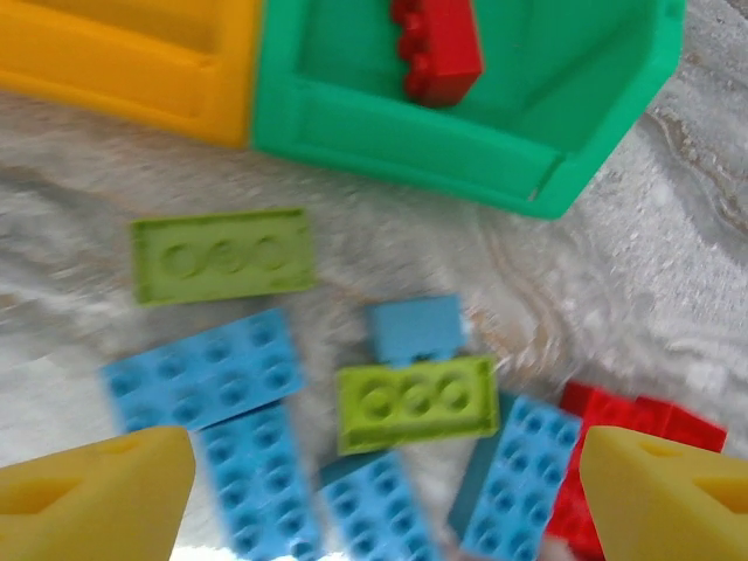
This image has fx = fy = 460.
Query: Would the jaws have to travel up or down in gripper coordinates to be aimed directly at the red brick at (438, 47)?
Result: up
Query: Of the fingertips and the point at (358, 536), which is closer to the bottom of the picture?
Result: the point at (358, 536)
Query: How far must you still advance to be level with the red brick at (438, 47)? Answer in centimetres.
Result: approx. 11.8 cm
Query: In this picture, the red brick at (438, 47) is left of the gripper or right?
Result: right
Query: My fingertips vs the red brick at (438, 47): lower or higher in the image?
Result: lower
